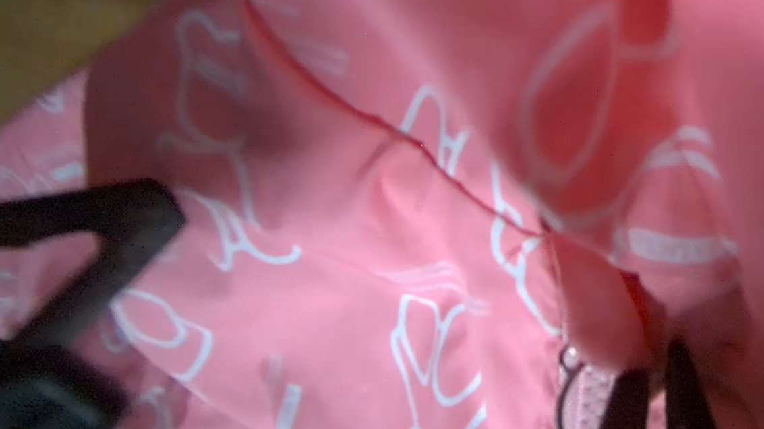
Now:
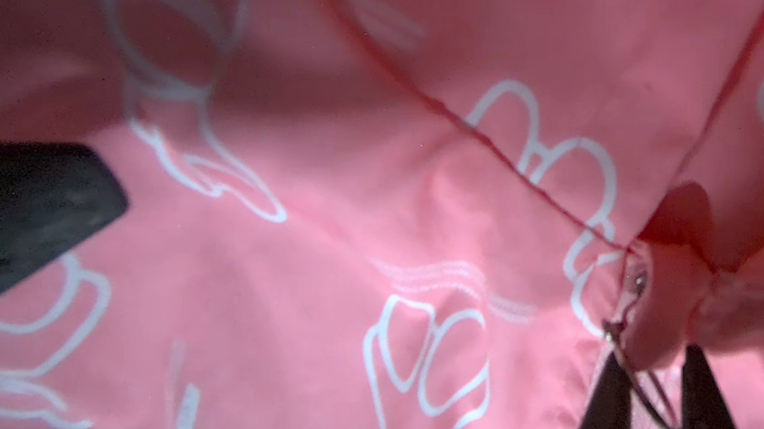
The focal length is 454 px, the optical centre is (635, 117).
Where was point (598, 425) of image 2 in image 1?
on the gripper
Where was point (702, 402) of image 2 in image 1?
on the gripper
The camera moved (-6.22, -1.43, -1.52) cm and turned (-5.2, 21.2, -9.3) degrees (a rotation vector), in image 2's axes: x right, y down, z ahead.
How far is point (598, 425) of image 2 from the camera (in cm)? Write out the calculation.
Same point in image 1: it moves with the camera, so can't triangulate
Depth by eye ≈ 7.3 cm
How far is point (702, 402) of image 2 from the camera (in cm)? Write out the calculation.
Same point in image 1: it moves with the camera, so can't triangulate
Depth by eye ≈ 7.7 cm
